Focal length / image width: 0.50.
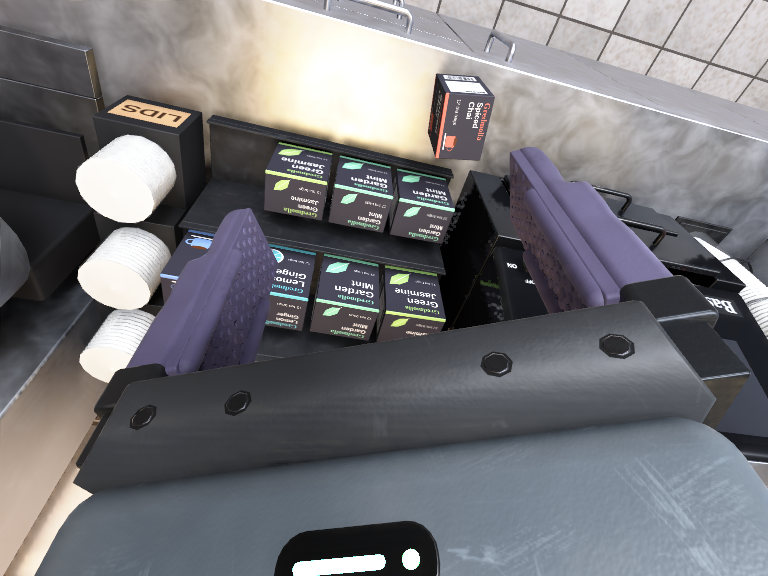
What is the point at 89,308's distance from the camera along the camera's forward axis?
66.2 cm

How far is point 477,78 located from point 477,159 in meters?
0.125

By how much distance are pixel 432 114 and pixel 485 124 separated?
0.337 ft

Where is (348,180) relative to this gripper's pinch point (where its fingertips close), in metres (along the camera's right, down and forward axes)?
(-0.053, -0.132, 0.438)

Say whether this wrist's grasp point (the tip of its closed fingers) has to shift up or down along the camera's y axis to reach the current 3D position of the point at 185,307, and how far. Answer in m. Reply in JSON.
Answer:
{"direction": "down", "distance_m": 0.034}

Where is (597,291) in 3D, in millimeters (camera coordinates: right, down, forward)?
(44, 1, 82)

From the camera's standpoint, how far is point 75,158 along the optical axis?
0.631 meters

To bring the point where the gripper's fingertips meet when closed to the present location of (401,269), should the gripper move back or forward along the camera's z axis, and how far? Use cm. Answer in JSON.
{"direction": "forward", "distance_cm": 47.4}

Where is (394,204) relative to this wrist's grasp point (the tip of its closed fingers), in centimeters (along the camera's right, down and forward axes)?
(1.7, -10.4, 47.5)

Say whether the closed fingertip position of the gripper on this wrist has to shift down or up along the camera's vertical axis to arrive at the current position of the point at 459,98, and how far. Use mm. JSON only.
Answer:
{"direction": "up", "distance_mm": 220}

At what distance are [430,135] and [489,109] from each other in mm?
114

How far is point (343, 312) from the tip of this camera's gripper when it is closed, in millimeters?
403

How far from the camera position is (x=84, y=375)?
26.82 inches

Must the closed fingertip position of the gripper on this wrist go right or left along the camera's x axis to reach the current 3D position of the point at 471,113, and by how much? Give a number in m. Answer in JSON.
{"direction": "right", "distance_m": 0.118}

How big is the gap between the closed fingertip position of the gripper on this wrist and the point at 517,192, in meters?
0.049

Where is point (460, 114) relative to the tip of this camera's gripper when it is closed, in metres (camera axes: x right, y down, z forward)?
(0.103, -0.205, 0.379)

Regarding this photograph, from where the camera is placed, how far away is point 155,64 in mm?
575

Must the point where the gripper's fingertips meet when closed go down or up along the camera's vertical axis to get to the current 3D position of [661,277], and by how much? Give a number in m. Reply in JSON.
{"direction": "down", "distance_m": 0.027}

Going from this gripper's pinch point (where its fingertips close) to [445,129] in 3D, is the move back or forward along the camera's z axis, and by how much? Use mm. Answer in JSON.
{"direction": "forward", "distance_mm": 392}

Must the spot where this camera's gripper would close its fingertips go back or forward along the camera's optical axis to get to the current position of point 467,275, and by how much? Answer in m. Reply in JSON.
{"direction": "forward", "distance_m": 0.459}
